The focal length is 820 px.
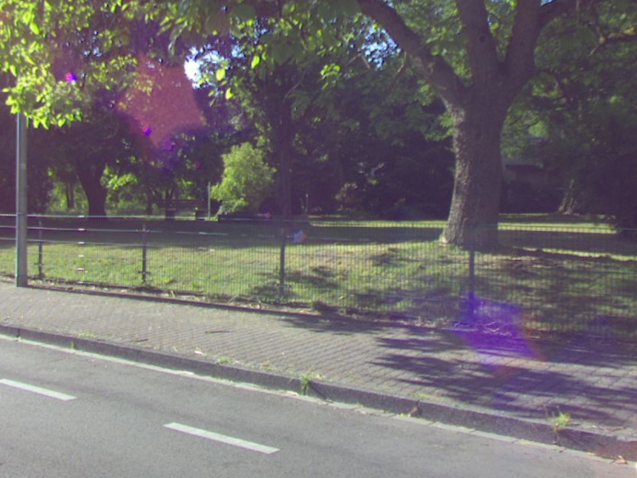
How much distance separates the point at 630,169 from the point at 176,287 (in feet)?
33.0

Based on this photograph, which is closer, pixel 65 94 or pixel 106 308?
pixel 106 308

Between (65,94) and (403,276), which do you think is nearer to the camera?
(403,276)

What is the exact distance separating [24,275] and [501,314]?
7441 millimetres

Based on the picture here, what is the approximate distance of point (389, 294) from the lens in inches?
414

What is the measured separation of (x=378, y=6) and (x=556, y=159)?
11575 millimetres

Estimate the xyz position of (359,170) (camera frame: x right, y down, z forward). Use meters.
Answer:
(1.78, -2.99, 37.29)

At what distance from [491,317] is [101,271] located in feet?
23.2

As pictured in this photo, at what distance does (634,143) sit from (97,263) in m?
11.3

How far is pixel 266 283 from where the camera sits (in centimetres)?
1163

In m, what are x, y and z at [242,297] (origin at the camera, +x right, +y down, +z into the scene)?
(-1.05, 0.76, 11.04)

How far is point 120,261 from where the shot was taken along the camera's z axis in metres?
14.6

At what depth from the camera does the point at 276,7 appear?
930 centimetres

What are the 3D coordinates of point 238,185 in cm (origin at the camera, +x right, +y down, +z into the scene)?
(-310, -197, 3094)

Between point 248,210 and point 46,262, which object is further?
point 248,210

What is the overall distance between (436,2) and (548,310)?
5.93m

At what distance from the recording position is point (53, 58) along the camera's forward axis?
11.8 meters

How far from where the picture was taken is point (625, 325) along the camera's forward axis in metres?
8.67

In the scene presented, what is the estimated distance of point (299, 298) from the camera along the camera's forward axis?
34.7 feet

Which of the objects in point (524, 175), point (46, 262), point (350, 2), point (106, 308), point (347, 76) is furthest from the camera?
point (524, 175)

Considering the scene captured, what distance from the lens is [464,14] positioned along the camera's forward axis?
41.1ft

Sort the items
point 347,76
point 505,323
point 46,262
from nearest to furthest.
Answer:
1. point 505,323
2. point 46,262
3. point 347,76

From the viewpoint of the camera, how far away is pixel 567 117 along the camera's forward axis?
61.3ft
